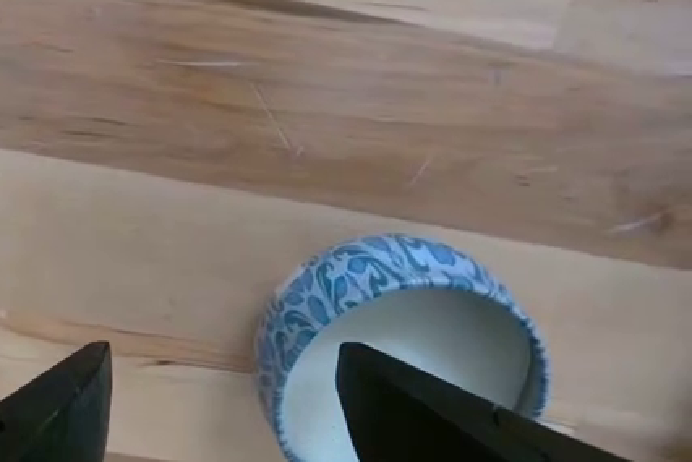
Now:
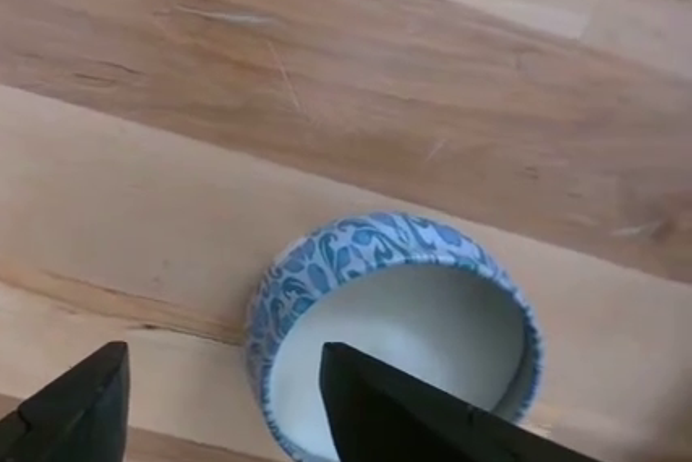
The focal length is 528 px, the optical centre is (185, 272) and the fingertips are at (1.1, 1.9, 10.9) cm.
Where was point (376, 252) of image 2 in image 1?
[372, 279]
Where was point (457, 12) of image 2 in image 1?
[431, 35]
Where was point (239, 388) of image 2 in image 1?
[253, 416]
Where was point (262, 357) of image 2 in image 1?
[271, 389]
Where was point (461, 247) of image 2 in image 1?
[455, 265]
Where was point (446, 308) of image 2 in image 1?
[446, 328]
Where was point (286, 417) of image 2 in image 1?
[302, 444]
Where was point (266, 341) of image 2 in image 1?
[274, 373]
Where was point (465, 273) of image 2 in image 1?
[461, 293]
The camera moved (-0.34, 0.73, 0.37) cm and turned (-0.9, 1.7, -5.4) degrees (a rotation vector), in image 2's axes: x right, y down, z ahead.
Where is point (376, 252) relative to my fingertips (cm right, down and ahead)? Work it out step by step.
Match in image 1: (372, 279)
Lens distortion: small
With the camera's turn undone = (372, 279) rotated by (0.9, -1.7, 5.4) degrees = (353, 287)
Shift in y = 287 - 252 = 35 px
Pixels from centre = 287 - 272 = 15 px
Depth = (focal length · move down - pixels from centre · move ahead) / shift = (528 · 0.73 - 15 · 0.37) / 35 = (385.44 - 5.55) / 35 = 379.89 / 35 = 10.9 cm
Right of the camera = (x - centre x) · depth / focal length = (376 - 185) · 10.9 / 528 = 3.9 cm
Down from the camera = (y - centre y) · depth / focal length = (252 - 272) · 10.9 / 528 = -0.4 cm
From the fingertips = (right, down, depth) - fingertips = (3.9, -0.4, 10.9) - (1.1, 1.9, 10.9) = (2.8, -2.3, 0.0) cm
Would closing now pinch that exact spot? no
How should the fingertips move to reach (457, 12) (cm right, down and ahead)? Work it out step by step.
Match in image 1: (431, 35)
Lens distortion: small
With the camera's turn undone = (431, 35) rotated by (0.9, -1.7, 5.4) degrees = (435, 52)
Shift in y = 52 - 12 = 40 px
Pixels from centre = 52 - 272 = -220 px
Depth = (focal length · move down - pixels from centre · move ahead) / shift = (528 · 0.73 - (-220) · 0.37) / 40 = (385.44 - (-81.4)) / 40 = 466.84 / 40 = 11.7 cm
Right of the camera = (x - centre x) · depth / focal length = (457 - 185) · 11.7 / 528 = 6.0 cm
Down from the camera = (y - centre y) · depth / focal length = (12 - 272) · 11.7 / 528 = -5.8 cm
From the fingertips = (right, down, depth) - fingertips = (6.0, -5.8, 11.7) - (1.1, 1.9, 10.9) = (4.9, -7.7, 0.8) cm
Would closing now pinch that exact spot? no
